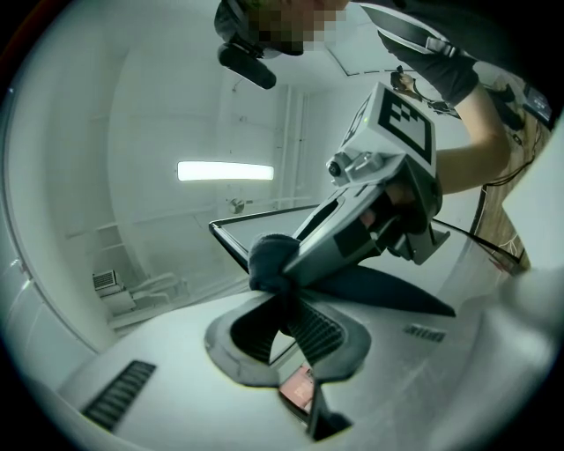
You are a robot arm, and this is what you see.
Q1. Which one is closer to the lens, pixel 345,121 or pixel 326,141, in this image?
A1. Pixel 345,121

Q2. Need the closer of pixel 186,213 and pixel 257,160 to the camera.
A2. Pixel 186,213

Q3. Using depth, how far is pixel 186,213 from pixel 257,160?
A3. 1.38 m

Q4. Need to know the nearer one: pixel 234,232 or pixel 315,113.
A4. Pixel 234,232

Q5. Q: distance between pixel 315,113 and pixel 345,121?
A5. 0.63 m

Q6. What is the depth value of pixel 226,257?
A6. 2.22 m

